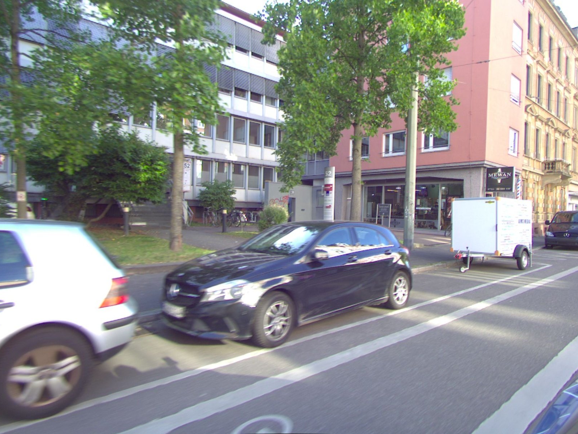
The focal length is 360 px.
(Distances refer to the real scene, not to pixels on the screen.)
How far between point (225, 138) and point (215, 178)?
4361mm

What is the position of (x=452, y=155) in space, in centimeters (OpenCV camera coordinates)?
(907, -326, 1991)

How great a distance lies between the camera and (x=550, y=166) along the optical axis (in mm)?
25782

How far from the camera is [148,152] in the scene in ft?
45.4

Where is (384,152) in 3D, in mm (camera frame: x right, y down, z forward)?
(6175, -4018, 23365)

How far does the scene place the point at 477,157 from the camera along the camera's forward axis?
18.9 metres

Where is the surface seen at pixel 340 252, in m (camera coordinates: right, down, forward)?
(0.71, 0.48, 4.94)

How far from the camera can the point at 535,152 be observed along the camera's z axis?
24407 millimetres

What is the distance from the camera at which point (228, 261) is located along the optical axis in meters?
4.51

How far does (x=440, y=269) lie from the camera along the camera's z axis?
10248 millimetres

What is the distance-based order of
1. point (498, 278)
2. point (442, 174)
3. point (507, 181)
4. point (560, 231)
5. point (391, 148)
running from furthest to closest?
point (391, 148) → point (442, 174) → point (507, 181) → point (560, 231) → point (498, 278)

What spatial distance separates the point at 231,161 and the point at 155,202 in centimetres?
1207

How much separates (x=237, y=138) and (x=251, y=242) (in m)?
23.9

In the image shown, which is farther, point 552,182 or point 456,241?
point 552,182

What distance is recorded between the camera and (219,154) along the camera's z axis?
25679mm

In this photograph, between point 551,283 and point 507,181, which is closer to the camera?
point 551,283

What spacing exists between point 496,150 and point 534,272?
1160cm

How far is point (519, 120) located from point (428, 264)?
16.2 meters

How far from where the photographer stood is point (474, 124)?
1901 cm

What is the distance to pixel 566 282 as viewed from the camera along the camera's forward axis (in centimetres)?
840

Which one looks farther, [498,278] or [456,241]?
[456,241]

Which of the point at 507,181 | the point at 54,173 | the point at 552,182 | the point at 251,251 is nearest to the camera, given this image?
the point at 251,251

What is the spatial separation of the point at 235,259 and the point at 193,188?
2120cm
